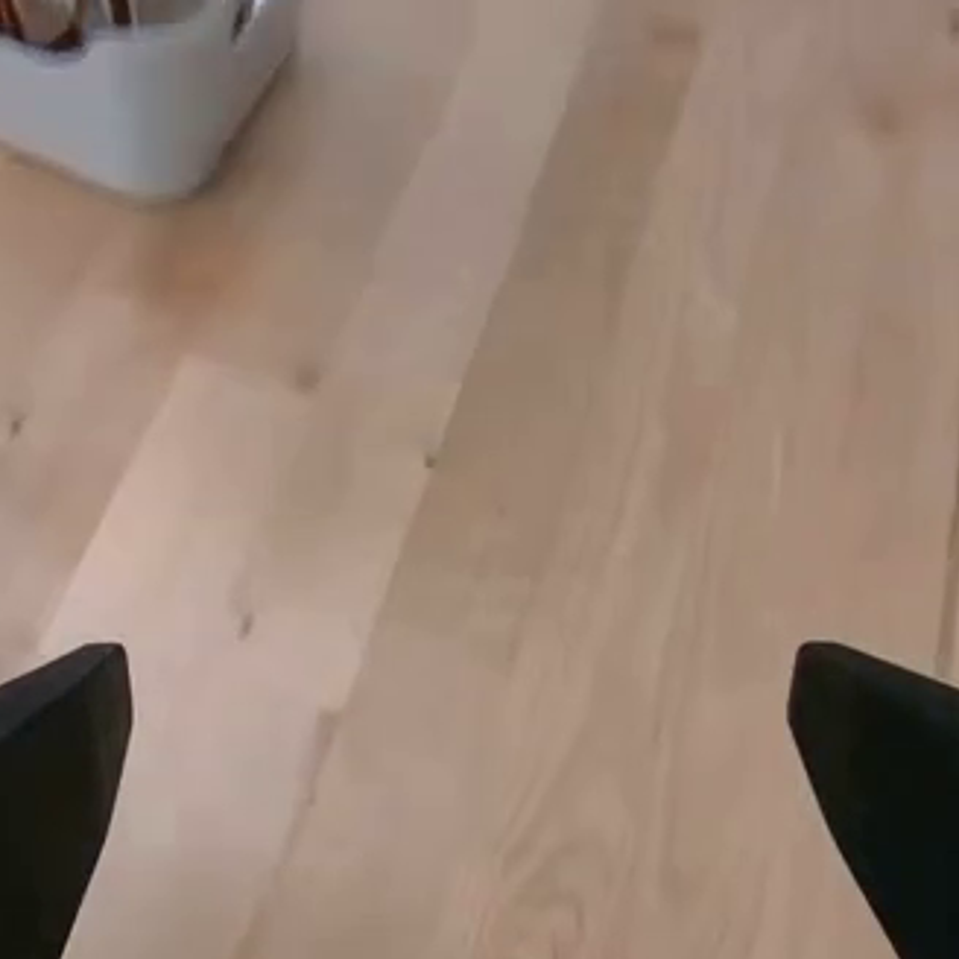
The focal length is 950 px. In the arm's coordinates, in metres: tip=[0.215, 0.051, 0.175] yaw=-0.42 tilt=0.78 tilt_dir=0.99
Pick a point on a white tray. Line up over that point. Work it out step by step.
White tray: pixel (124, 112)
Spot straight below the gripper: (312, 854)
Gap right in the image ~ -0.070 m
Gap up in the image ~ 0.222 m
Image right, in the arm's axes = (cos(yaw), sin(yaw)) = (cos(-0.42), sin(-0.42)) = (0.913, -0.408)
Image up, in the arm's axes = (-sin(yaw), cos(yaw)) = (0.408, 0.913)
Move = gap right * image right + gap up * image up = -0.070 * (0.913, -0.408) + 0.222 * (0.408, 0.913) = (0.027, 0.231) m
New position = tip + move = (0.215, 0.051) + (0.027, 0.231) = (0.242, 0.282) m
Distance to move = sqrt(0.027**2 + 0.231**2) = 0.233 m
Lined up to begin with (within 0.02 m)? 0.233 >= 0.02, so no
